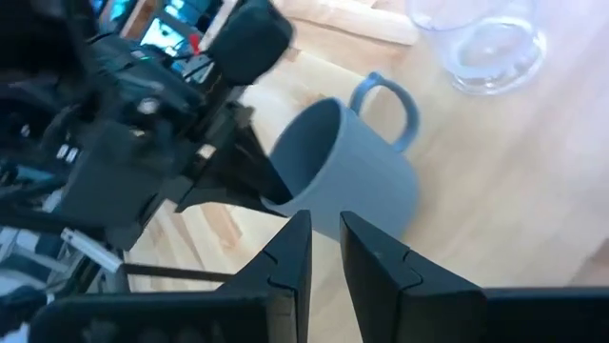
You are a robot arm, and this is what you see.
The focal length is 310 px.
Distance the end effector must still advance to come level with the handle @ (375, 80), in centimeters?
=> 12.3 cm
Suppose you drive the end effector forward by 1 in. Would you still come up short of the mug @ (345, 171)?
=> yes
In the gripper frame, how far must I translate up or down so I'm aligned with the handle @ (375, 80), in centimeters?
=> up: 3.9 cm
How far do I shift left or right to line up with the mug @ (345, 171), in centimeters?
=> right: 1.4 cm
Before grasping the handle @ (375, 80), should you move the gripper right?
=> yes
